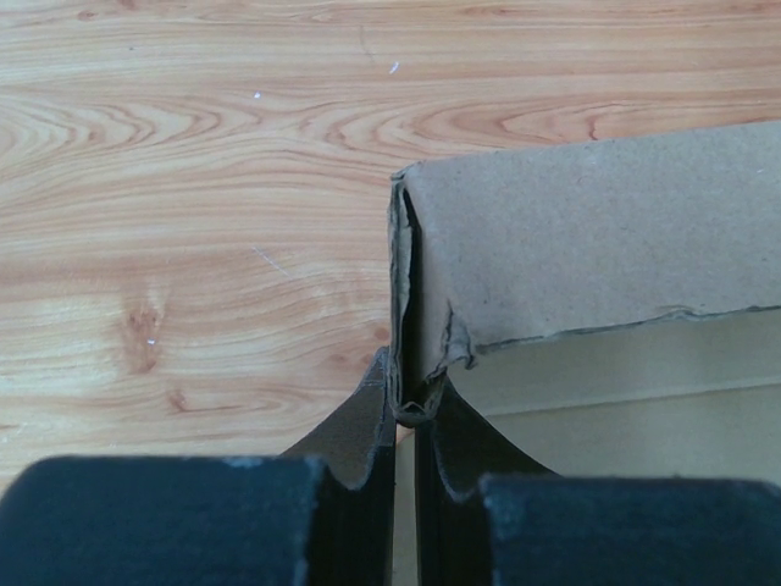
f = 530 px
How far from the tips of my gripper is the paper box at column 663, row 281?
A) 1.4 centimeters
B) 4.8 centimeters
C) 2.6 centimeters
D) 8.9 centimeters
D
